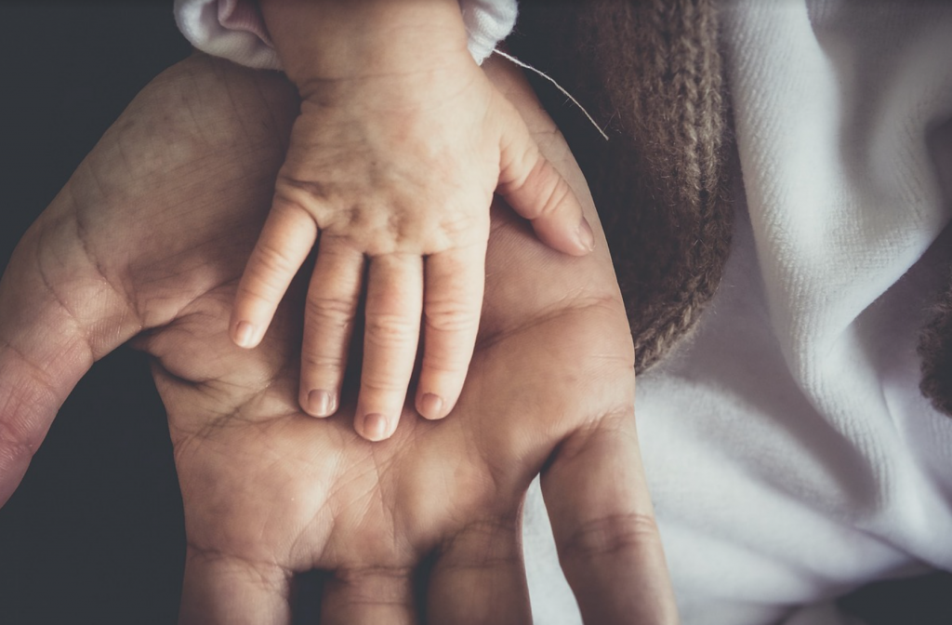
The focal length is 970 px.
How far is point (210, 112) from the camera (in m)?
0.180
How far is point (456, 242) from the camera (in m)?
0.161
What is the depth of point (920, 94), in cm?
16.6
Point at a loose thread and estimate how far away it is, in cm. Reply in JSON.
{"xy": [556, 86], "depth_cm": 18.3}
